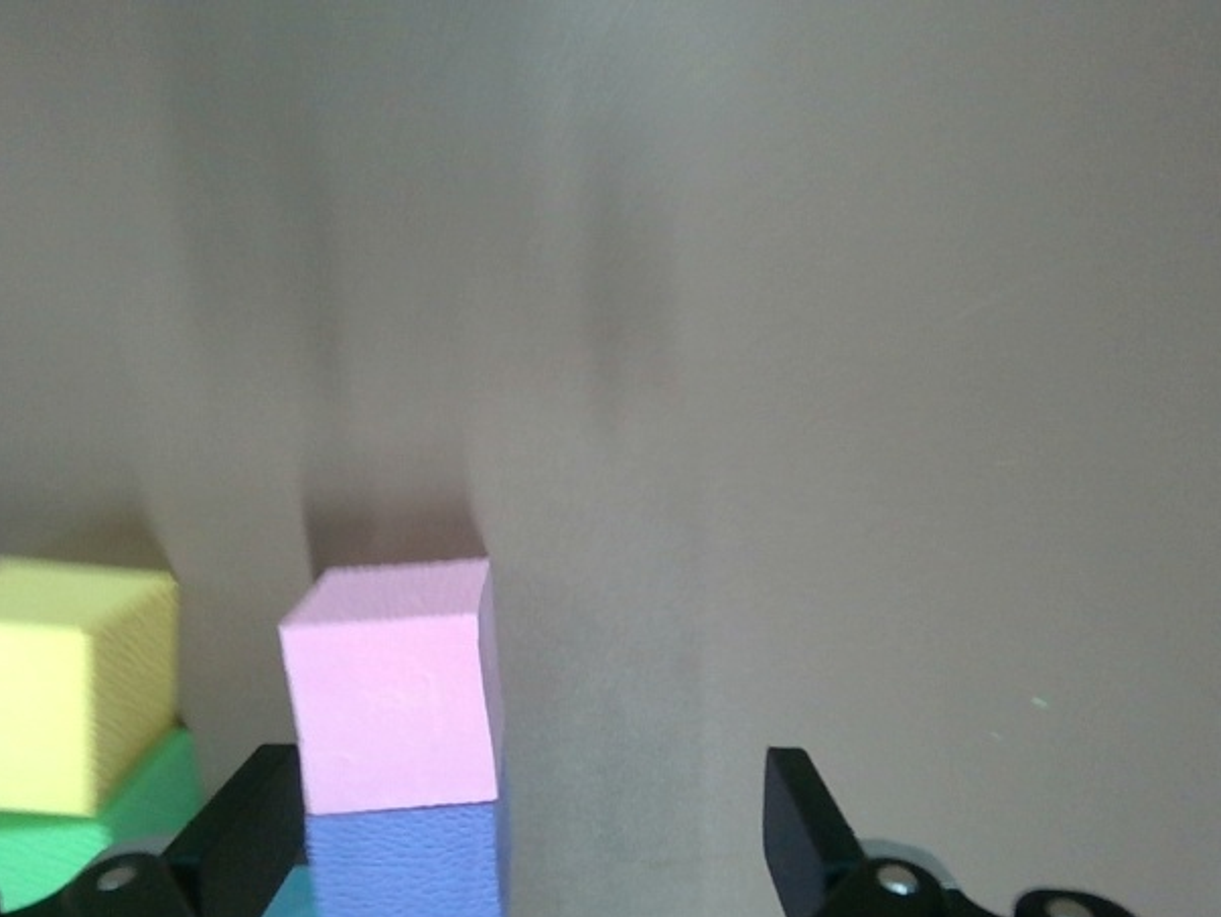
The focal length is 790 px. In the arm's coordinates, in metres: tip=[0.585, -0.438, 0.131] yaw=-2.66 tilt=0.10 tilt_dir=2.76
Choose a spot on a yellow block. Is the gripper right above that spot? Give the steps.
Yellow block: at (51, 654)
Going straight down, the gripper lands at: (530, 600)
Gap right in the picture: about -0.142 m
Gap up in the picture: about 0.007 m, after correcting for the viewing angle (in raw pixels, the point is below the landing spot)
Picture right, in the arm's axes = (cos(yaw), sin(yaw)) = (cos(-2.66), sin(-2.66)) = (-0.886, -0.463)
Picture up, in the arm's axes = (-sin(yaw), cos(yaw)) = (0.463, -0.886)
Move = gap right * picture right + gap up * picture up = -0.142 * (-0.886, -0.463) + 0.007 * (0.463, -0.886) = (0.129, 0.060) m
Goal = tip + move = (0.585, -0.438) + (0.129, 0.060) = (0.714, -0.378) m
Length of the move = sqrt(0.129^2 + 0.060^2) = 0.142 m
Lined up (within 0.02 m)? 0.142 >= 0.02, so no
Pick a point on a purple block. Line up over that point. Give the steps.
Purple block: at (410, 883)
Going straight down, the gripper lands at: (530, 600)
Gap right in the picture: about -0.039 m
Gap up in the picture: about -0.066 m
Picture right, in the arm's axes = (cos(yaw), sin(yaw)) = (cos(-2.66), sin(-2.66)) = (-0.886, -0.463)
Picture up, in the arm's axes = (-sin(yaw), cos(yaw)) = (0.463, -0.886)
Move = gap right * picture right + gap up * picture up = -0.039 * (-0.886, -0.463) + (-0.066) * (0.463, -0.886) = (0.004, 0.077) m
Goal = tip + move = (0.585, -0.438) + (0.004, 0.077) = (0.589, -0.361) m
Length of the move = sqrt(0.004^2 + 0.077^2) = 0.077 m
Lined up already (within 0.02 m)? 0.077 >= 0.02, so no
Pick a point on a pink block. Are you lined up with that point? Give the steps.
Pink block: at (388, 648)
Going straight down, the gripper lands at: (530, 600)
Gap right in the picture: about -0.040 m
Gap up in the picture: about 0.010 m, after correcting for the viewing angle (in raw pixels, the point is below the landing spot)
Picture right, in the arm's axes = (cos(yaw), sin(yaw)) = (cos(-2.66), sin(-2.66)) = (-0.886, -0.463)
Picture up, in the arm's axes = (-sin(yaw), cos(yaw)) = (0.463, -0.886)
Move = gap right * picture right + gap up * picture up = -0.040 * (-0.886, -0.463) + 0.010 * (0.463, -0.886) = (0.040, 0.010) m
Goal = tip + move = (0.585, -0.438) + (0.040, 0.010) = (0.625, -0.428) m
Length of the move = sqrt(0.040^2 + 0.010^2) = 0.041 m
Lined up (within 0.02 m)? 0.041 >= 0.02, so no
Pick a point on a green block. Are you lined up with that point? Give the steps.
Green block: at (19, 853)
Going straight down, the gripper lands at: (530, 600)
Gap right in the picture: about -0.158 m
Gap up in the picture: about -0.055 m
Picture right, in the arm's axes = (cos(yaw), sin(yaw)) = (cos(-2.66), sin(-2.66)) = (-0.886, -0.463)
Picture up, in the arm's axes = (-sin(yaw), cos(yaw)) = (0.463, -0.886)
Move = gap right * picture right + gap up * picture up = -0.158 * (-0.886, -0.463) + (-0.055) * (0.463, -0.886) = (0.115, 0.122) m
Goal = tip + move = (0.585, -0.438) + (0.115, 0.122) = (0.700, -0.316) m
Length of the move = sqrt(0.115^2 + 0.122^2) = 0.168 m
Lined up (within 0.02 m)? 0.168 >= 0.02, so no
